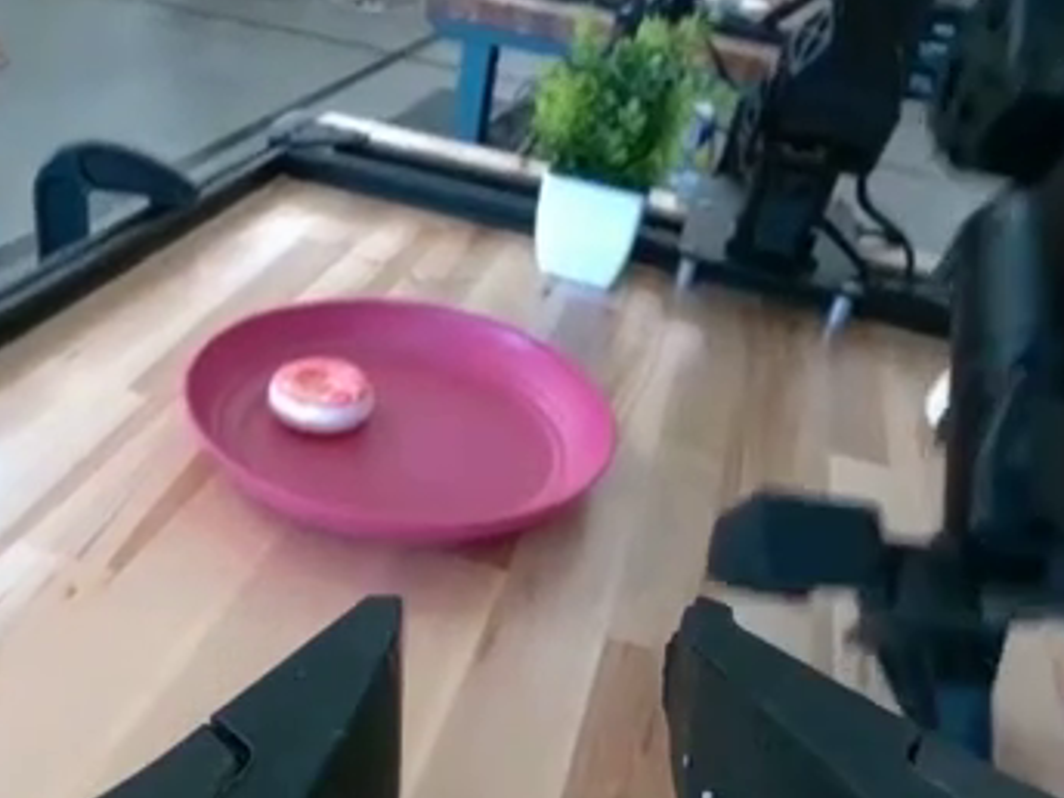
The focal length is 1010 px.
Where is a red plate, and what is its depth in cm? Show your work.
Location: (477, 453)
Edge pixels: (193, 422), (613, 422)
Size in pixels = 613 - 193 = 420 px
Actual size: about 19.7 cm
Distance = focal length * actual size / size in pixels = 1010 * 19.7 / 420 = 47.4 cm
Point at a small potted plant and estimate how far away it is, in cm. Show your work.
Location: (623, 85)
Edge pixels: (607, 287), (622, 40)
Size in pixels = sqrt((622 - 607)^2 + (287 - 40)^2) = 247 px
Actual size: about 15.3 cm
Distance = focal length * actual size / size in pixels = 1010 * 15.3 / 247 = 62.6 cm
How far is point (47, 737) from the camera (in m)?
0.309
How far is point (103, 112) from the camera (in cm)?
382.7
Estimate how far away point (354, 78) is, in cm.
474.9
